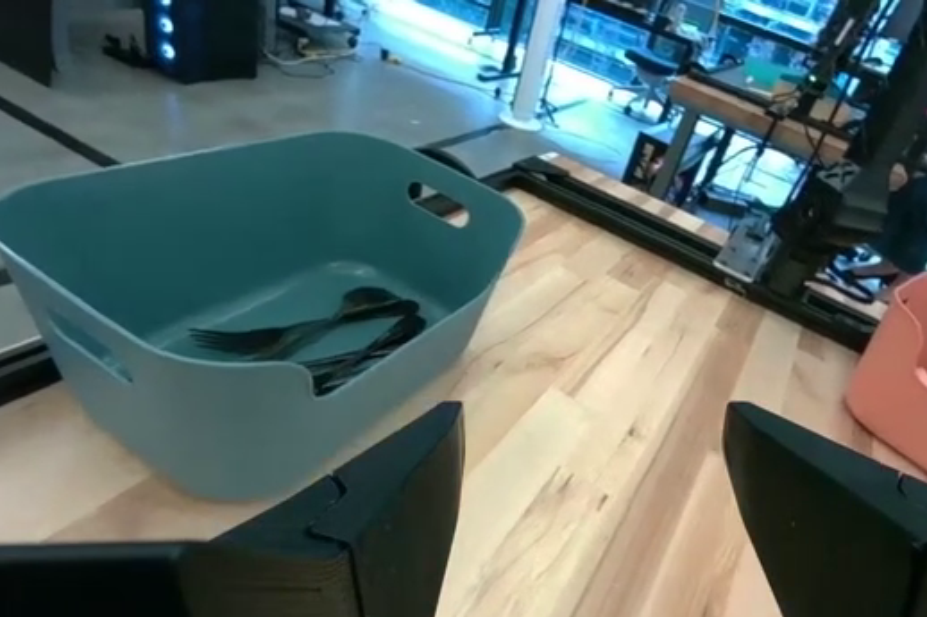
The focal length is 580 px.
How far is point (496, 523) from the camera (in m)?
0.347
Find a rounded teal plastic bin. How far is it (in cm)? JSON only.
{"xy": [224, 238], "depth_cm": 39.7}
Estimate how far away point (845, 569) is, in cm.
7.1
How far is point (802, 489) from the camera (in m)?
0.080
